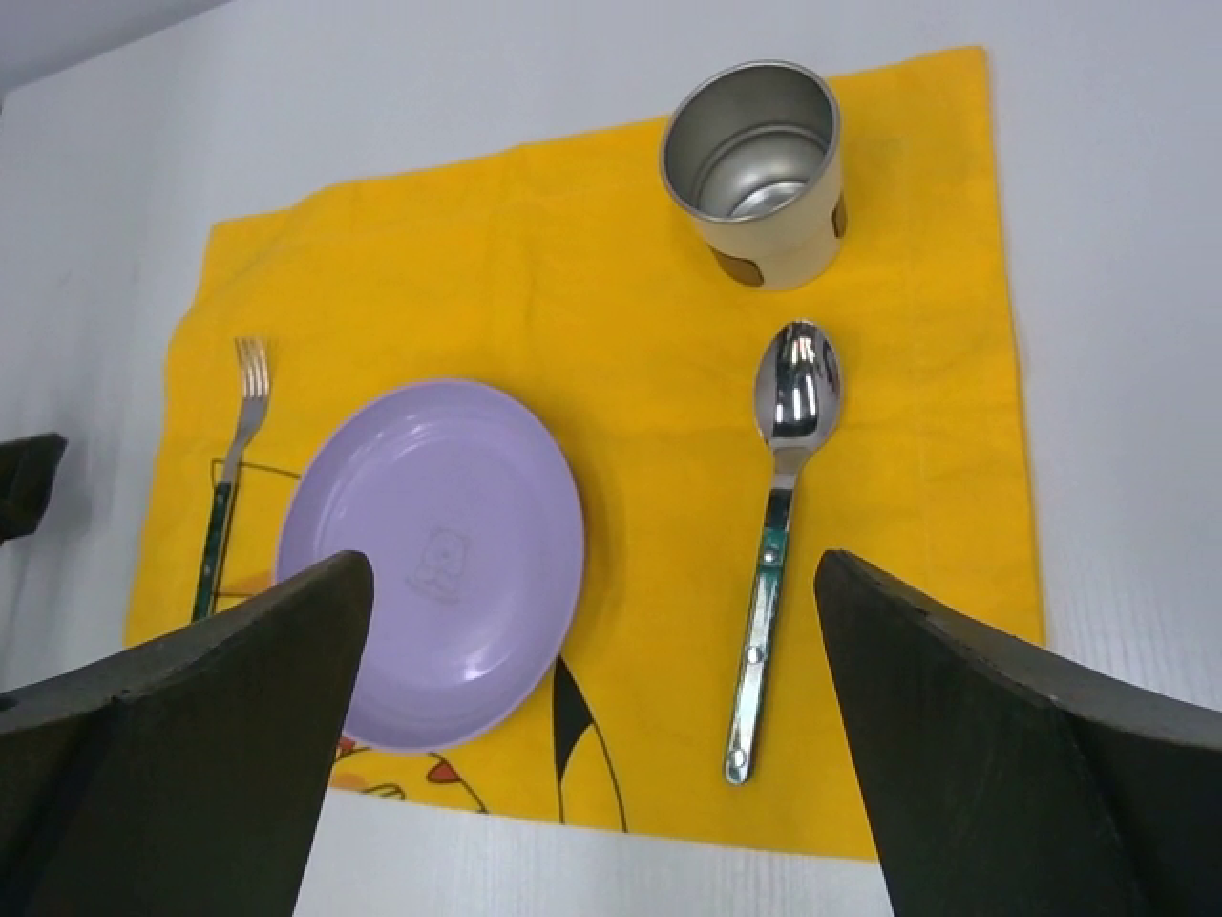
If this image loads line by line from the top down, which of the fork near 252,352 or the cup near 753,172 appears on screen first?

the cup

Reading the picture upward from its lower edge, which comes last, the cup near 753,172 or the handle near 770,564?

the cup

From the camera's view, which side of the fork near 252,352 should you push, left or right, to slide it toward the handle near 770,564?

left

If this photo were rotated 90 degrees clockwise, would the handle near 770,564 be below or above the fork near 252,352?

below

